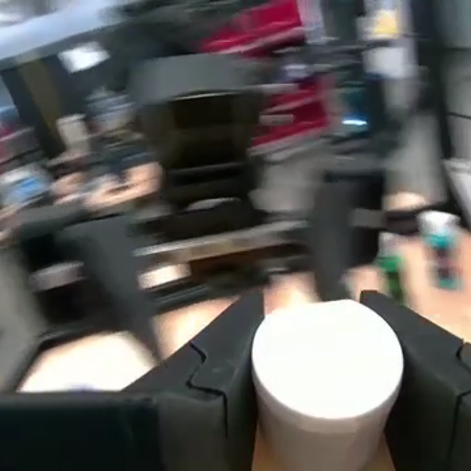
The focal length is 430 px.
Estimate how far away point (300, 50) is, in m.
3.845
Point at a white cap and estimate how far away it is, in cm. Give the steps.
Location: (326, 347)
Endpoints: (255, 375), (402, 359)
Size in pixels = sqrt((402 - 255)^2 + (375 - 359)^2) = 148 px
Physical size ≈ 2.5 cm
Depth = focal length * physical size / size in pixels = 430 * 2.5 / 148 = 7.3 cm
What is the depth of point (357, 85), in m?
3.804
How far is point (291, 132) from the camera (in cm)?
415.2
